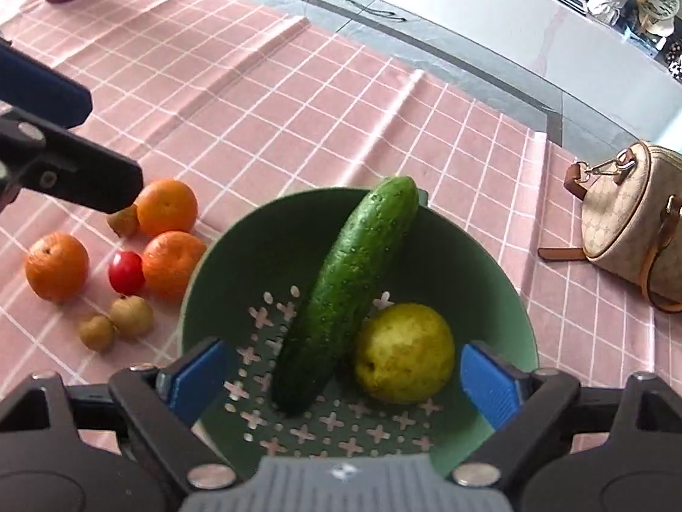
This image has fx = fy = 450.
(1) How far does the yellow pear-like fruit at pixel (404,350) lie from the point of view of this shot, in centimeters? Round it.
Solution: The depth is 24 centimeters.
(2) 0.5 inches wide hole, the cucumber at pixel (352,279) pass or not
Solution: no
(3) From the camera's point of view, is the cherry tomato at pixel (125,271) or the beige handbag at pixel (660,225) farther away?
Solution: The beige handbag.
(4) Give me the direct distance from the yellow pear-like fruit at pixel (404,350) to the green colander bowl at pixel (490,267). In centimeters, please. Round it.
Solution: Estimated: 8 centimeters.
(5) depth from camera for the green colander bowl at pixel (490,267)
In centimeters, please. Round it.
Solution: Looks like 27 centimeters.
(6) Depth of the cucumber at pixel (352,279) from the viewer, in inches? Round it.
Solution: Approximately 10 inches.
